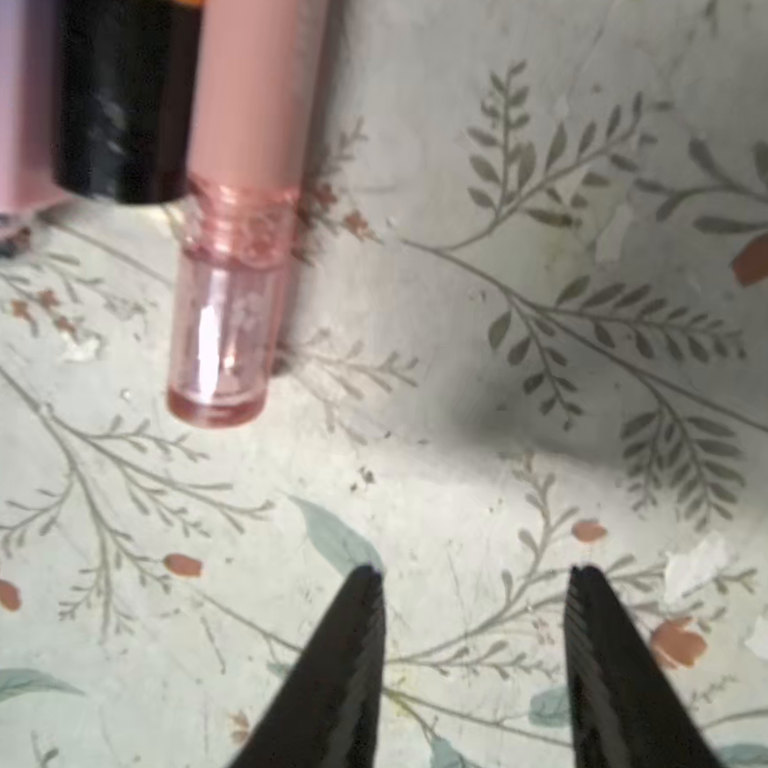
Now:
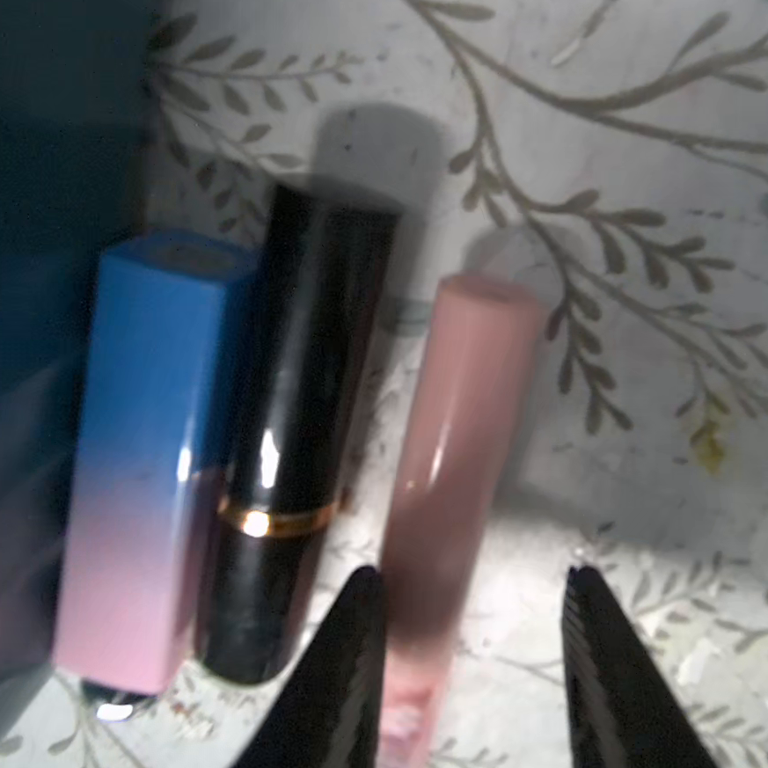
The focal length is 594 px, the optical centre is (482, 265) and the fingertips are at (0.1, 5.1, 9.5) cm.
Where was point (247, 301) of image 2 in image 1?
out of view
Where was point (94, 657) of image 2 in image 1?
out of view
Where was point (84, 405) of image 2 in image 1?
out of view
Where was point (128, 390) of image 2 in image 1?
out of view
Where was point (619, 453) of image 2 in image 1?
out of view
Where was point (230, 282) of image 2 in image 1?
out of view
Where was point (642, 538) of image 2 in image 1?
[557, 79]
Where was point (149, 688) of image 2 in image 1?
out of view
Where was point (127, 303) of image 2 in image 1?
out of view
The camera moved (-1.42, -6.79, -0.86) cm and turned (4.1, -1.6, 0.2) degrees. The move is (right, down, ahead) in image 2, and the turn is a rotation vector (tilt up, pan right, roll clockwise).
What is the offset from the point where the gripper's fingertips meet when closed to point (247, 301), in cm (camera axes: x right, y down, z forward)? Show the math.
Same point in image 1: out of view, so can't triangulate
Estimated depth ≈ 9.0 cm
Right of the camera = (x − centre x) × depth ÷ focal length = (247 − 482) × 9.0 ÷ 594 = -3.6 cm
Down from the camera = (y − centre y) × depth ÷ focal length = (301 − 265) × 9.0 ÷ 594 = 0.5 cm
From the fingertips = (right, down, depth) − fingertips = (-3.6, 0.5, 9.0) − (0.1, 5.1, 9.5) = (-3.7, -4.6, -0.5) cm
Would closing now pinch that exact spot? no
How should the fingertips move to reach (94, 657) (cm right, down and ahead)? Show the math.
Same point in image 1: out of view, so can't triangulate
Estimated depth ≈ 9.8 cm
Right of the camera ≈ -6.4 cm
Down from the camera ≈ 6.1 cm
From the fingertips = (right, down, depth) − fingertips = (-6.4, 6.1, 9.8) − (0.1, 5.1, 9.5) = (-6.5, 1.0, 0.3) cm
Would closing now pinch that exact spot? no
